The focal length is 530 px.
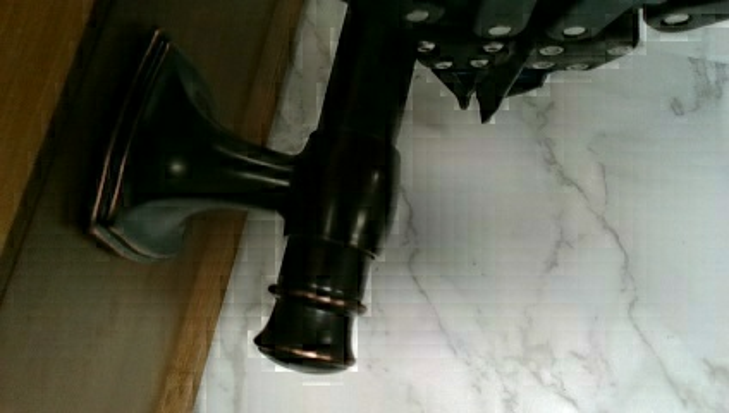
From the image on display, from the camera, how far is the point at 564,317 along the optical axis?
7.70 inches

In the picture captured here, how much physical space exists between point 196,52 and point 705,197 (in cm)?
19.2

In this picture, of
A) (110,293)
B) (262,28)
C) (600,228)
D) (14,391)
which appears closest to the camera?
(14,391)

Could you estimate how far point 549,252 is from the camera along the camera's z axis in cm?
20.1

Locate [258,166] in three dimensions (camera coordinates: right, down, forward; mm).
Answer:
(-26, -8, 121)

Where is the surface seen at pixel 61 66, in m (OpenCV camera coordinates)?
(-0.050, -0.022, 0.086)

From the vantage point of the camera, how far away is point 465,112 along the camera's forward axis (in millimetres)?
213

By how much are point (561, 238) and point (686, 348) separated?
5.9 cm

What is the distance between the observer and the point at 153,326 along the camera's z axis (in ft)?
0.506

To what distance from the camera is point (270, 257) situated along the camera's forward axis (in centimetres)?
19.9

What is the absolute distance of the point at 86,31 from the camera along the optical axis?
92 mm

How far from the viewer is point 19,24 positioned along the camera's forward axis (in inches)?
3.24

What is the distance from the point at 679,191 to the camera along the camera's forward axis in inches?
8.15

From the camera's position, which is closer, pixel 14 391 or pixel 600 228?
pixel 14 391

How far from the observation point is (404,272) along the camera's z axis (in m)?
0.199

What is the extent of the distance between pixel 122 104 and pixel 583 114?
173 mm

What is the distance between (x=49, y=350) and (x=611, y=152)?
7.74 inches

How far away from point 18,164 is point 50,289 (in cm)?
3.1

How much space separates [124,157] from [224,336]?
0.105m

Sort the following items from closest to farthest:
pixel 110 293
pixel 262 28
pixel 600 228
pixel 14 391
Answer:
1. pixel 14 391
2. pixel 110 293
3. pixel 262 28
4. pixel 600 228

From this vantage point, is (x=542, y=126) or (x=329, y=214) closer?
(x=329, y=214)

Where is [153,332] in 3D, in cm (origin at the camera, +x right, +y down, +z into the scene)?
(-6.4, 3.9, 15.6)

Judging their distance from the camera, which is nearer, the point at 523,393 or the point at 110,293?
the point at 110,293
